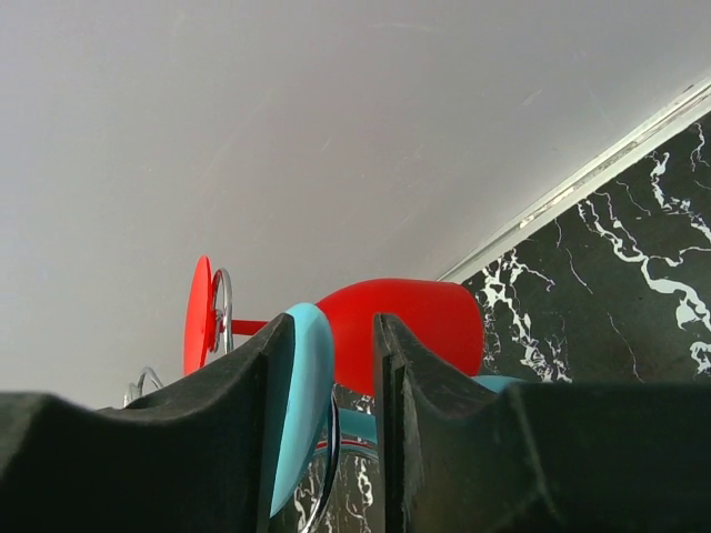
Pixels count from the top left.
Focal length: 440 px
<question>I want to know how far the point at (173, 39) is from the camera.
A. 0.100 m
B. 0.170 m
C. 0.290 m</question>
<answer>C</answer>
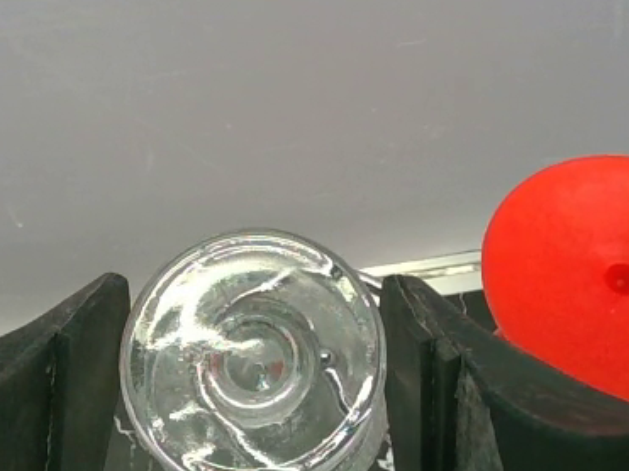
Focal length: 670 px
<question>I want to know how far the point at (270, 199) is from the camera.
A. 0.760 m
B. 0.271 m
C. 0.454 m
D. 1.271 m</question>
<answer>C</answer>
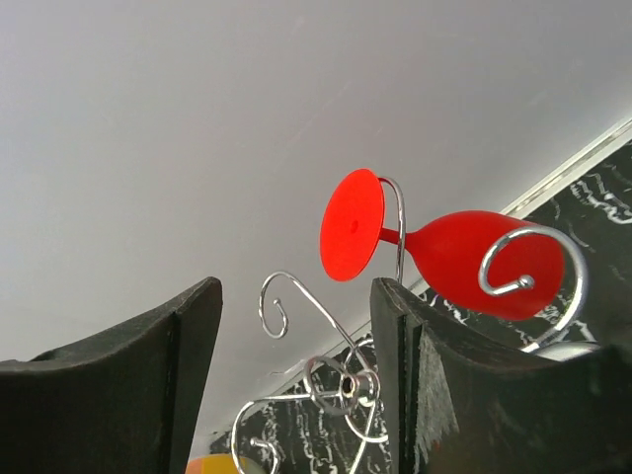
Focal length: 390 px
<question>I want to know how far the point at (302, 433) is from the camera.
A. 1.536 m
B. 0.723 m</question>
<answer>B</answer>
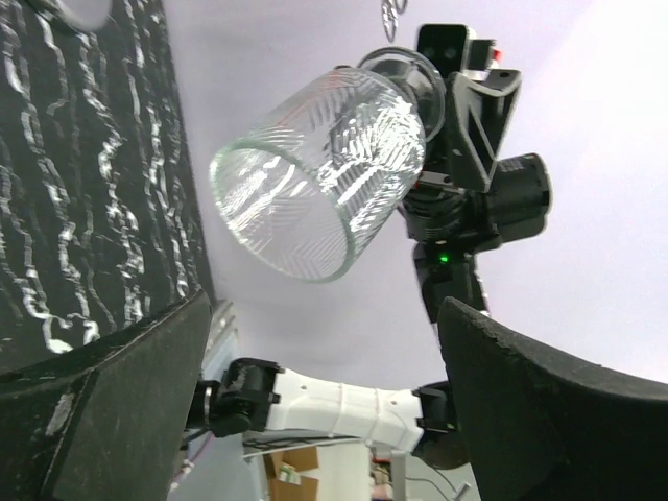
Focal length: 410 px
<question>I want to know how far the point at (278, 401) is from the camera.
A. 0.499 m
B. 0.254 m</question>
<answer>A</answer>
